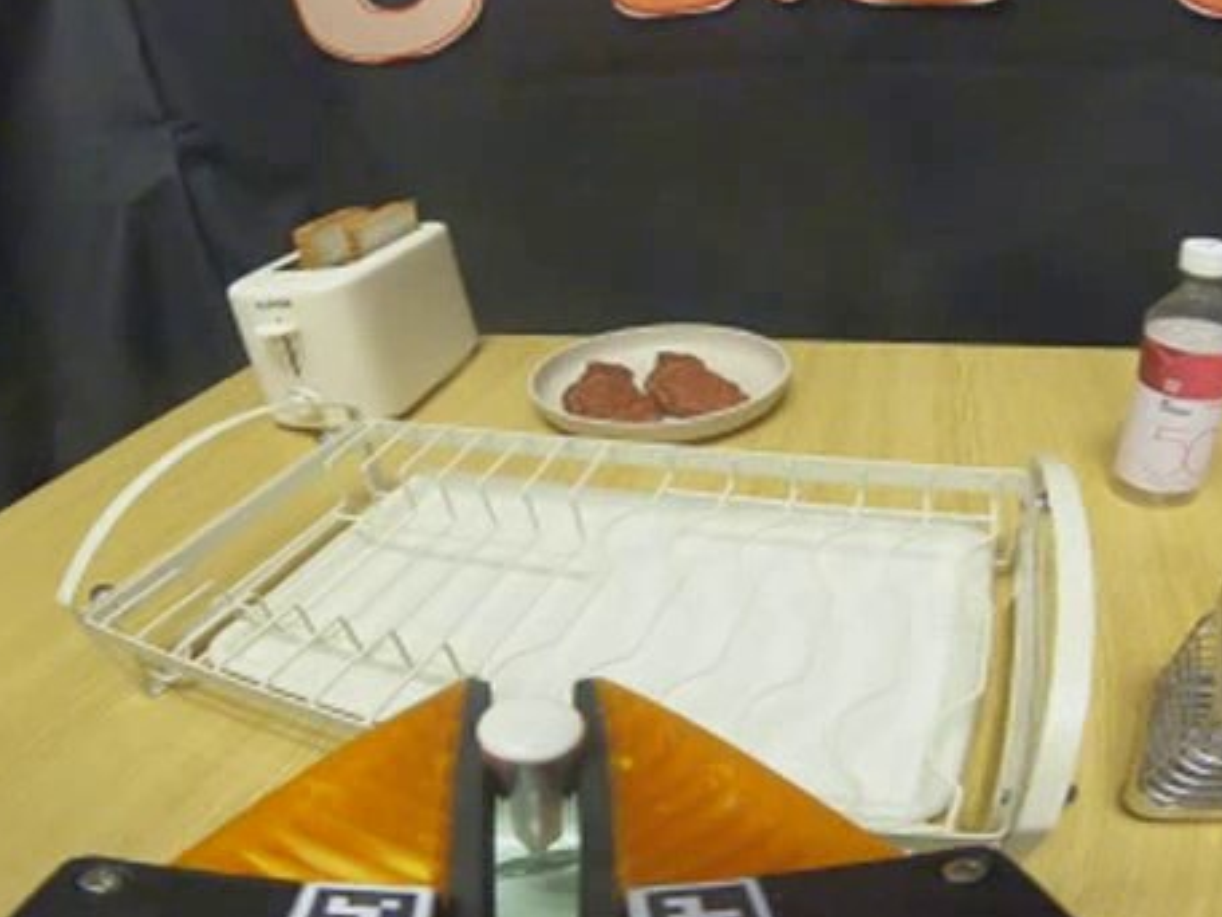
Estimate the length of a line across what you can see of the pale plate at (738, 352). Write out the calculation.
Actual span ≈ 20.0 cm
Opposite edges: (529, 383), (786, 383)
Span in the image = 786 - 529 = 257 px
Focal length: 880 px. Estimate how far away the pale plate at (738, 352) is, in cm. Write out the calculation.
Distance = focal length * actual span / span in the image = 880 * 20.0 / 257 = 68.5 cm
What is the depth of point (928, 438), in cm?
53.5
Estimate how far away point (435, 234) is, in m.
0.72
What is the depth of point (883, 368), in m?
0.64
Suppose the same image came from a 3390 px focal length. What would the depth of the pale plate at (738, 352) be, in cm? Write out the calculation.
Distance = focal length * actual span / span in the image = 3390 * 20.0 / 257 = 263.8 cm
